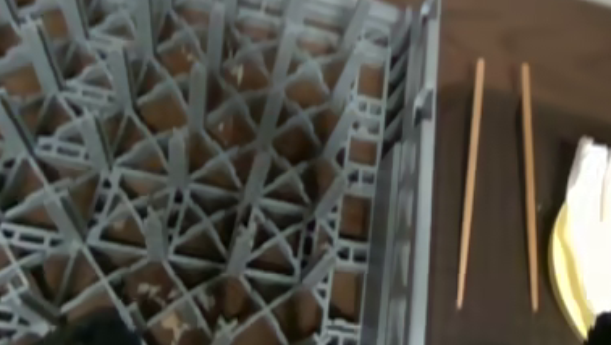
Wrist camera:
- Which is the far one, the spot at (584, 204) or the spot at (411, 148)?
= spot at (584, 204)
- I'm checking: the spot at (180, 175) further than 570 mm from the camera?
= No
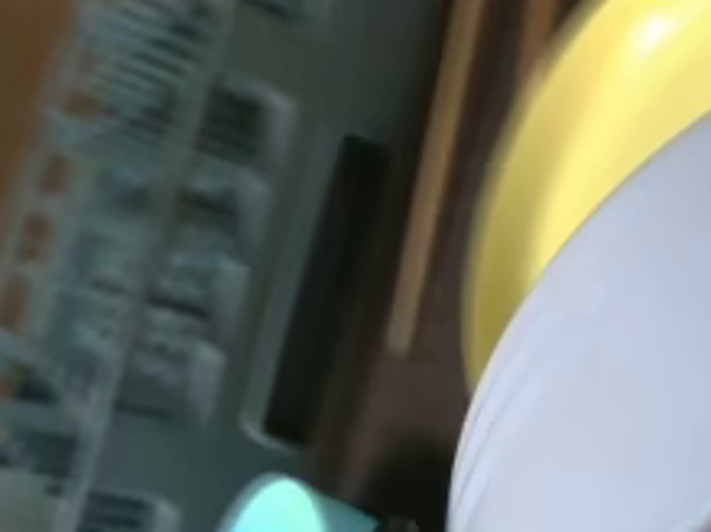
- Which is the far one, the spot at (235, 361) or the spot at (573, 494)?
= spot at (235, 361)
- I'm checking: the spot at (475, 488) further than 46 mm from the camera?
= Yes
